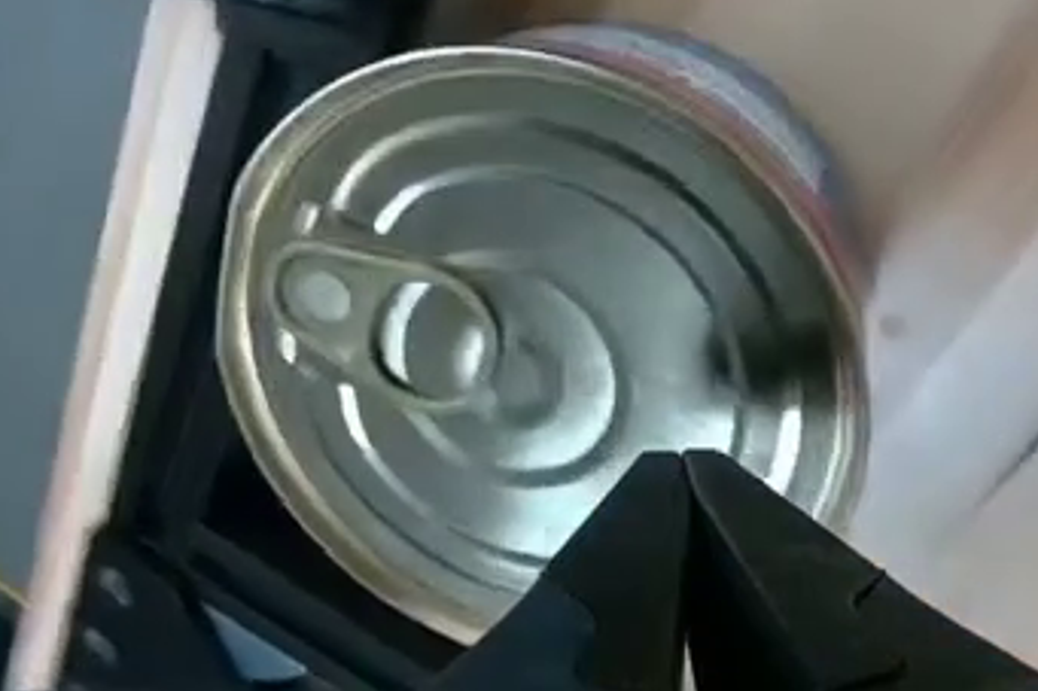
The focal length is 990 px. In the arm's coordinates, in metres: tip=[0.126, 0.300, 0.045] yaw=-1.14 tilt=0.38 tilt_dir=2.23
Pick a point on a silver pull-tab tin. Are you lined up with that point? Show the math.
Silver pull-tab tin: pixel (531, 336)
Spot straight below the gripper: (731, 422)
Gap right in the image ~ -0.026 m
Gap up in the image ~ 0.009 m
Image right, in the arm's axes = (cos(yaw), sin(yaw)) = (cos(-1.14), sin(-1.14)) = (0.418, -0.909)
Image up, in the arm's axes = (-sin(yaw), cos(yaw)) = (0.909, 0.418)
Move = gap right * image right + gap up * image up = -0.026 * (0.418, -0.909) + 0.009 * (0.909, 0.418) = (-0.003, 0.027) m
Goal = tip + move = (0.126, 0.300) + (-0.003, 0.027) = (0.123, 0.327) m
Length of the move = sqrt((-0.003)**2 + 0.027**2) = 0.027 m
Lined up (within 0.02 m)? 0.027 >= 0.02, so no
